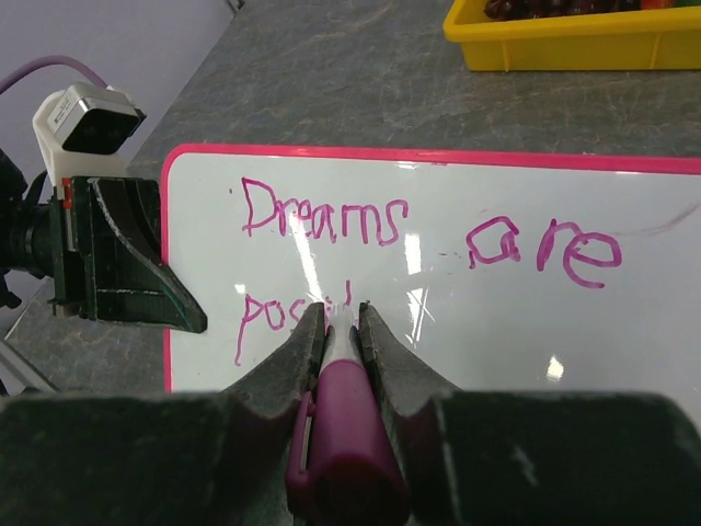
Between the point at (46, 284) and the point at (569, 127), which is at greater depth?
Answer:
The point at (46, 284)
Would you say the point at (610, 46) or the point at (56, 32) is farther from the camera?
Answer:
The point at (56, 32)
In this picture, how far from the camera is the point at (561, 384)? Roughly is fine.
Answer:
0.18 m
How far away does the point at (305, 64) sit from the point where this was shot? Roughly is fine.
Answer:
0.61 m
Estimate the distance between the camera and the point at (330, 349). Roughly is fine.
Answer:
0.12 m
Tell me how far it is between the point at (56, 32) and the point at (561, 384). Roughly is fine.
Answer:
0.79 m
